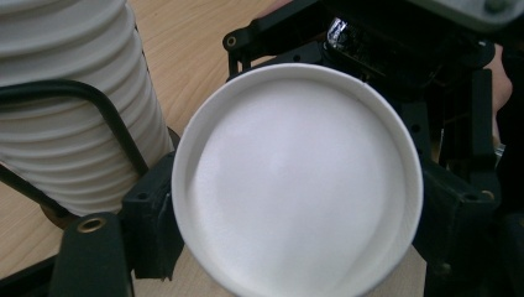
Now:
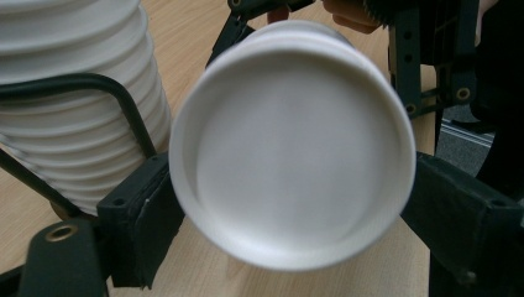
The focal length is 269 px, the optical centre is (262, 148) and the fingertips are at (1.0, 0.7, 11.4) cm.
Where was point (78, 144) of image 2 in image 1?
[60, 149]
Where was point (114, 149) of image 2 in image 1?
[97, 154]
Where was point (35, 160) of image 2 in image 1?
[17, 163]
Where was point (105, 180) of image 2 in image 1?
[90, 184]
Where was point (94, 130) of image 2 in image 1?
[75, 136]
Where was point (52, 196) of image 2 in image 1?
[38, 197]
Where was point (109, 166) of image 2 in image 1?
[93, 171]
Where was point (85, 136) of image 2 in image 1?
[67, 142]
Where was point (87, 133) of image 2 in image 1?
[68, 138]
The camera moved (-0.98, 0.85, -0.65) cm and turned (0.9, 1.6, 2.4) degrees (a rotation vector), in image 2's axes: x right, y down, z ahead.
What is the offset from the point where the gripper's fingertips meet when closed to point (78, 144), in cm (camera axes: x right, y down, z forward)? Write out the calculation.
Same point in image 1: (60, 149)
Lens distortion: small
Corrected for the turn = (60, 149) rotated by (-0.9, -1.6, -2.4) degrees = (48, 162)
Shift in x = 48 - 78 = -30 px
Pixels from centre = 48 - 262 = -214 px
Depth = (focal length * move right - pixels from centre * move ahead) / shift = (269 * (-0.98) - (-214) * (-0.65)) / (-30) = (-263.62 - 139.1) / (-30) = -402.72 / (-30) = 13.4 cm
Right of the camera = (x - centre x) * depth / focal length = (78 - 262) * 13.4 / 269 = -9.2 cm
Down from the camera = (y - centre y) * depth / focal length = (144 - 148) * 13.4 / 269 = -0.2 cm
Offset = (right, down, depth) - fingertips = (-9.2, -0.2, 13.4) - (1.0, 0.7, 11.4) = (-10.2, -0.9, 2.0) cm
Between the fingers? no
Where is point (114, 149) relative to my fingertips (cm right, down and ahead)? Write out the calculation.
Same point in image 1: (97, 154)
Lens distortion: small
Corrected for the turn = (97, 154) rotated by (-0.9, -1.6, -2.4) degrees = (87, 166)
Shift in x = 87 - 114 = -27 px
Pixels from centre = 87 - 262 = -175 px
Depth = (focal length * move right - pixels from centre * move ahead) / shift = (269 * (-0.98) - (-175) * (-0.65)) / (-27) = (-263.62 - 113.75) / (-27) = -377.37 / (-27) = 14.0 cm
Right of the camera = (x - centre x) * depth / focal length = (114 - 262) * 14.0 / 269 = -7.7 cm
Down from the camera = (y - centre y) * depth / focal length = (149 - 148) * 14.0 / 269 = 0.1 cm
Offset = (right, down, depth) - fingertips = (-7.7, 0.1, 14.0) - (1.0, 0.7, 11.4) = (-8.7, -0.6, 2.6) cm
Between the fingers? no
